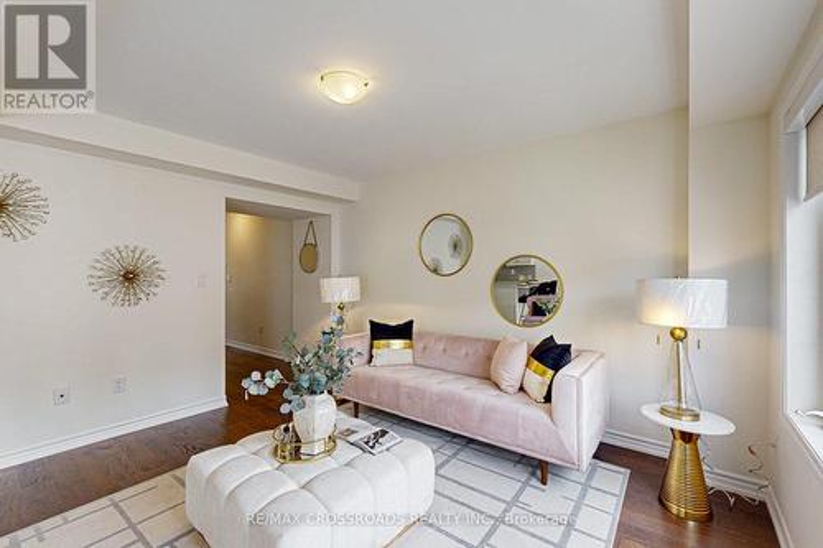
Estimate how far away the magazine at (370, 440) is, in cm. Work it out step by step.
Opposite edges: (340, 437), (401, 437)
True span ≈ 34.0 cm
Span in the image = 401 − 340 = 61 px
Focal length ≈ 370 px
Depth = focal length × true span ÷ span in the image = 370 × 34.0 ÷ 61 = 206.2 cm
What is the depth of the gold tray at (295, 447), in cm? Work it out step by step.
Opposite edges: (273, 442), (336, 442)
True span ≈ 32.2 cm
Span in the image = 336 − 273 = 63 px
Depth = focal length × true span ÷ span in the image = 370 × 32.2 ÷ 63 = 189.1 cm
